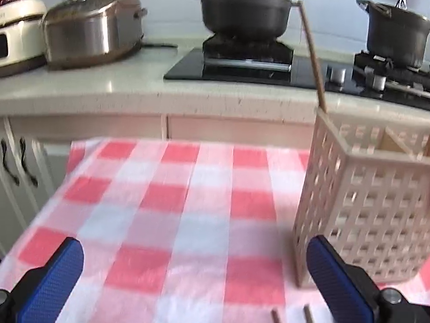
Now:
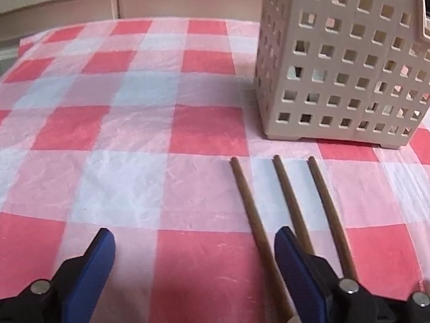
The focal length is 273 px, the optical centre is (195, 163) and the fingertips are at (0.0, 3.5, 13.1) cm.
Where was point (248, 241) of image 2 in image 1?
out of view
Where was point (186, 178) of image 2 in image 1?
out of view
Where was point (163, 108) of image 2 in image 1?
[218, 259]
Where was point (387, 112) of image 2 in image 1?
[398, 262]
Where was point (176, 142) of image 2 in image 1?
[229, 293]
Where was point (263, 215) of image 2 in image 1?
out of view
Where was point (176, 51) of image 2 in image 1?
[224, 190]
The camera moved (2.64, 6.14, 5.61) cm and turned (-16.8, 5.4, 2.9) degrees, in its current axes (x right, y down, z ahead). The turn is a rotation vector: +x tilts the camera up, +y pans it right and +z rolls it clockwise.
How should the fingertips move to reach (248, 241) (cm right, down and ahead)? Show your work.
Same point in image 1: out of view, so can't triangulate
Estimated depth ~ 14.5 cm
Right of the camera ~ 2.9 cm
Down from the camera ~ 4.3 cm
From the fingertips = (right, down, depth) - fingertips = (2.9, 4.3, 14.5) - (0.0, 3.5, 13.1) = (2.9, 0.8, 1.4) cm
Between the fingers? maybe
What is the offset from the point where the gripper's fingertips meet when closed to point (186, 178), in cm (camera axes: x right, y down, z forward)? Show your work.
Same point in image 1: out of view, so can't triangulate
Estimated depth ~ 17.5 cm
Right of the camera = (x - centre x) * depth / focal length = (186 - 195) * 17.5 / 273 = -0.6 cm
Down from the camera = (y - centre y) * depth / focal length = (178 - 163) * 17.5 / 273 = 1.0 cm
From the fingertips = (right, down, depth) - fingertips = (-0.6, 1.0, 17.5) - (0.0, 3.5, 13.1) = (-0.6, -2.5, 4.4) cm
Between the fingers? no
